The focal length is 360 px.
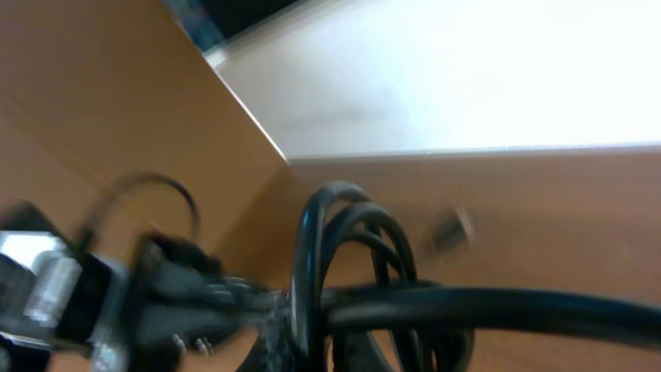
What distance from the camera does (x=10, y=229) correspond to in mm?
234

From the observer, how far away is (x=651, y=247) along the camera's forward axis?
0.453m

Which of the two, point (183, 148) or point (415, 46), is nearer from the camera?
point (415, 46)

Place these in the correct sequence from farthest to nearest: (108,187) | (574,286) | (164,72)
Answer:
(164,72) > (108,187) > (574,286)

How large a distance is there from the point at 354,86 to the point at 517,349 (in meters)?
0.560

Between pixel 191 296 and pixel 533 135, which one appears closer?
pixel 191 296

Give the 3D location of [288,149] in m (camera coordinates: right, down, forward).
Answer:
(-0.132, -0.115, 1.147)

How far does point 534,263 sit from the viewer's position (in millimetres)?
516

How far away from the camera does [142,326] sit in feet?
0.711

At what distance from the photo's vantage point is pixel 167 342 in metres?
0.223

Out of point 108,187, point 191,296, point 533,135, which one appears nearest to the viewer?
point 191,296

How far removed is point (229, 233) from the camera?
1062mm

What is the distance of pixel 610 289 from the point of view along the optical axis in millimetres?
444

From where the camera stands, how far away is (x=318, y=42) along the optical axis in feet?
2.438

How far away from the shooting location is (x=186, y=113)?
38.39 inches

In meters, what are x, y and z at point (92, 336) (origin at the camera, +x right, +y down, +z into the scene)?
(-0.141, 0.089, 0.212)

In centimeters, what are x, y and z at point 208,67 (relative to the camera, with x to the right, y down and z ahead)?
(-34.4, -33.5, 101.9)

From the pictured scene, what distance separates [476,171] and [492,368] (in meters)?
0.367

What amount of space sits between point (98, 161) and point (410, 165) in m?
0.721

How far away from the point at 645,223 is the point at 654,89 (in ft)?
0.593

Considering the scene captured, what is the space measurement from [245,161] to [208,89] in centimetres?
23.6

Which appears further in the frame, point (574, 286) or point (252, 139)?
point (252, 139)

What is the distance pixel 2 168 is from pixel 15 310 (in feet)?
2.420
